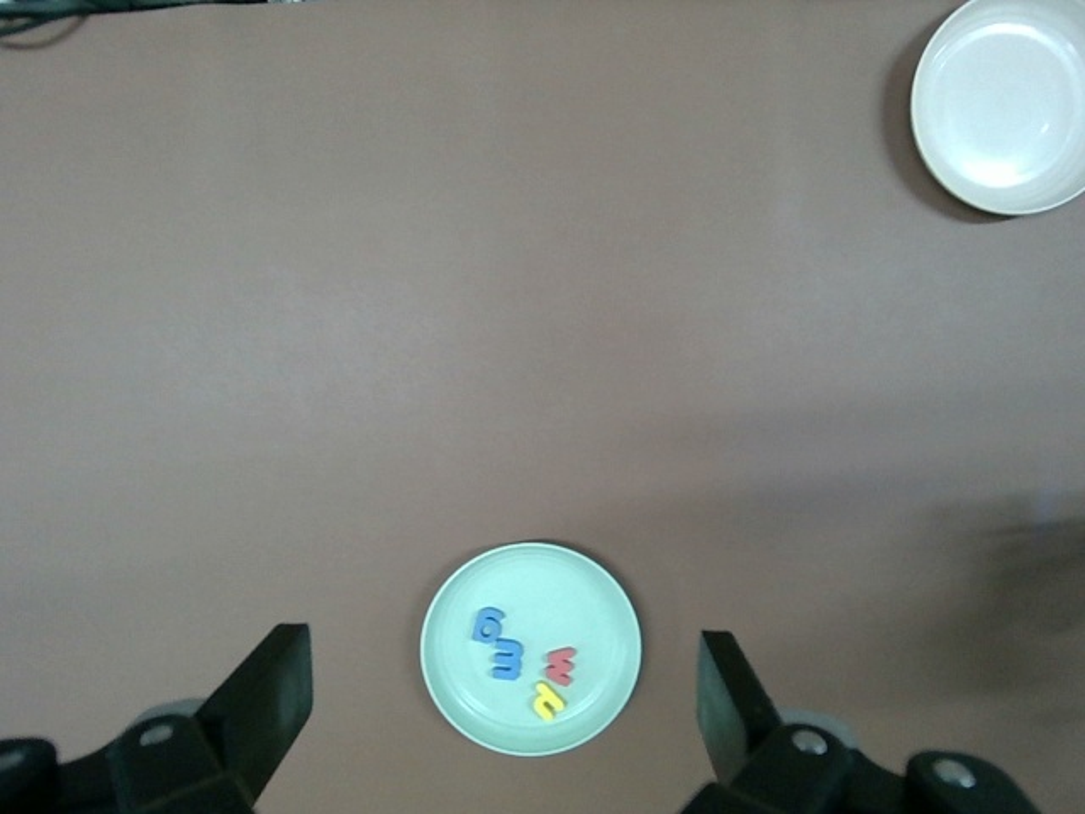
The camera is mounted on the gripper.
- Hey, how wide's the green plate @ (x=585, y=594)?
- Something like 0.202 metres.
- Distance, the cream plate @ (x=1002, y=104) to the green plate @ (x=585, y=594)?
- 0.596 metres
- distance camera the green plate @ (x=585, y=594)
- It's roughly 0.614 metres from the lens.
